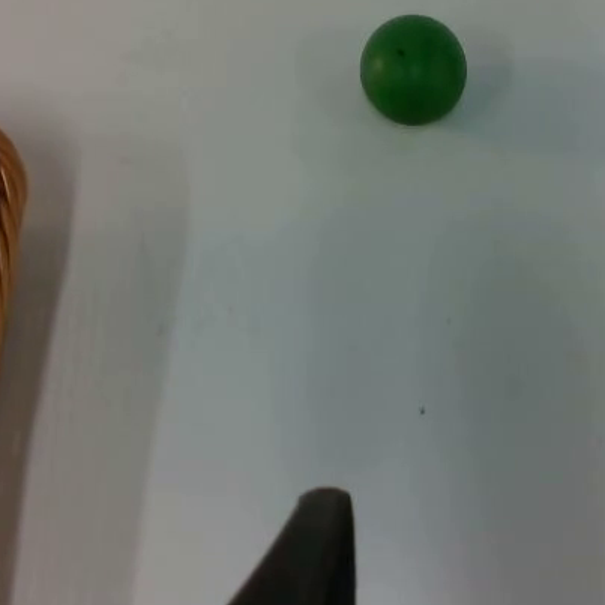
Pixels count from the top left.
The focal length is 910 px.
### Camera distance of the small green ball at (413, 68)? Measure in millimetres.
365 millimetres

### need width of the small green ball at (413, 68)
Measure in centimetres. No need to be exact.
4 centimetres

